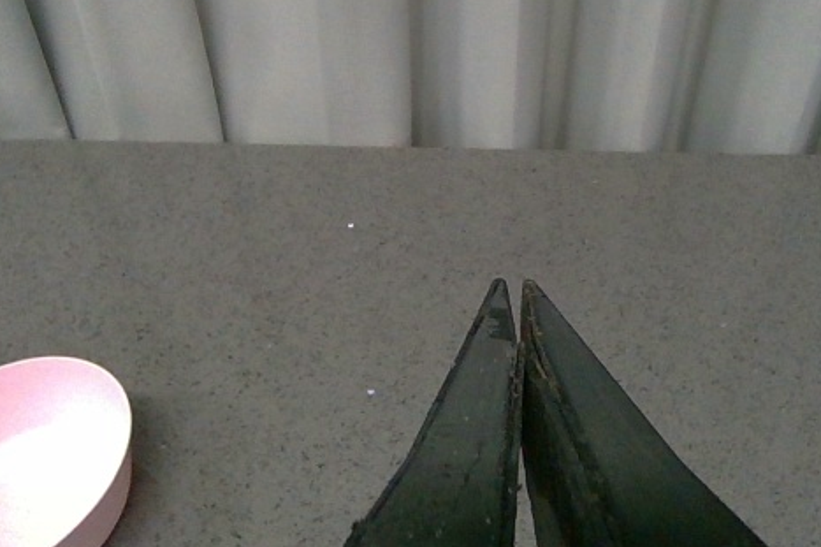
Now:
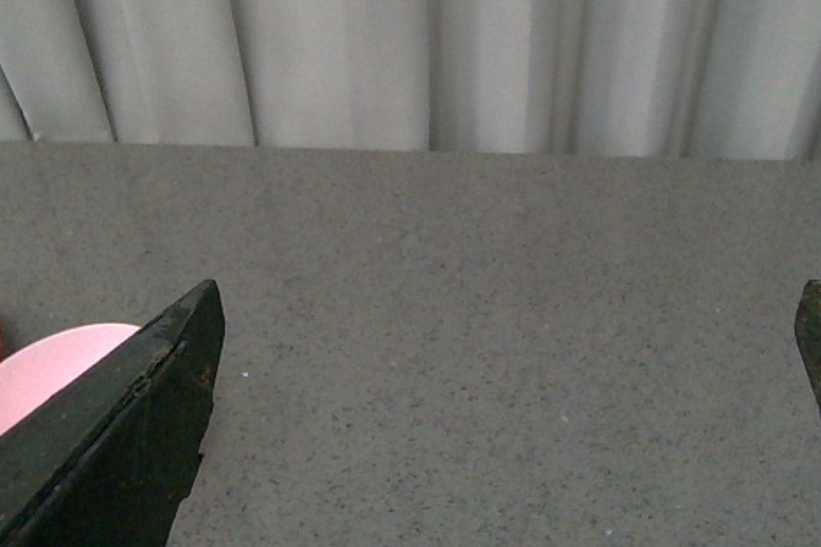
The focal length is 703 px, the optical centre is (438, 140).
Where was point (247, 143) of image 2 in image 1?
[214, 139]
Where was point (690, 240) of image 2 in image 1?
[691, 245]
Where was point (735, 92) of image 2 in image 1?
[737, 82]
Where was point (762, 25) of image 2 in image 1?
[767, 11]
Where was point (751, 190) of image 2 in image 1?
[755, 189]
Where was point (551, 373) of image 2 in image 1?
hidden
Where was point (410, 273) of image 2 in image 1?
[390, 286]
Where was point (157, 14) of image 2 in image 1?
[111, 2]
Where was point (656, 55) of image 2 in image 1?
[654, 44]
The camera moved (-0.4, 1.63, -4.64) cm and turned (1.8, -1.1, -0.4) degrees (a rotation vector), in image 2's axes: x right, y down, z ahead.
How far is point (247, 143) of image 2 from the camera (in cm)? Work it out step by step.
Same point in image 1: (214, 139)
Lens distortion: small
With the camera's turn undone = (214, 139) rotated by (-1.8, 1.1, 0.4) degrees = (229, 160)
Parallax in x = 229 - 247 = -18 px
Pixels from centre = 229 - 438 = -209 px
Depth = (focal length * move right - pixels from centre * move ahead) / parallax = (703 * (-0.4) - (-209) * (-4.64)) / (-18) = (-281.2 - 969.76) / (-18) = -1250.96 / (-18) = 69.5 cm
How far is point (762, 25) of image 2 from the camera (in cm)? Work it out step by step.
Same point in image 1: (767, 11)
Lens distortion: small
With the camera's turn undone = (767, 11) rotated by (-1.8, 1.1, 0.4) degrees = (783, 35)
Parallax in x = 783 - 762 = 21 px
Pixels from centre = 783 - 438 = 345 px
Depth = (focal length * move right - pixels from centre * move ahead) / parallax = (703 * (-0.4) - 345 * (-4.64)) / 21 = (-281.2 - (-1600.8)) / 21 = 1319.6 / 21 = 62.8 cm
